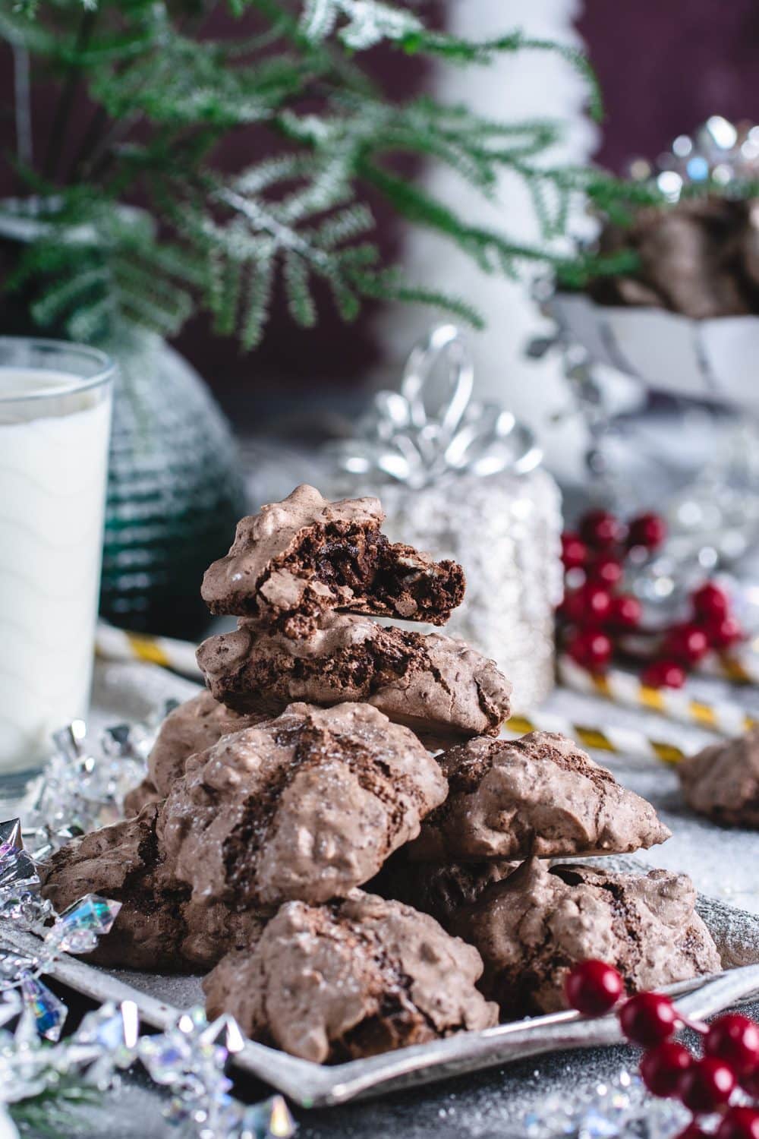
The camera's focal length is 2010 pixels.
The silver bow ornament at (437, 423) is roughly 5.4 centimetres across.
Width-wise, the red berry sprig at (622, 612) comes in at 5.1 centimetres.
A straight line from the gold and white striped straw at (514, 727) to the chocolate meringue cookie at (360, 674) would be 13.1 centimetres long.
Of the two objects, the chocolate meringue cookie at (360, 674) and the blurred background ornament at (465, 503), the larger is the blurred background ornament.
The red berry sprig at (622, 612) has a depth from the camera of 64.0 centimetres.
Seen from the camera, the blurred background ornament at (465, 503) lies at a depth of 55.6 centimetres.
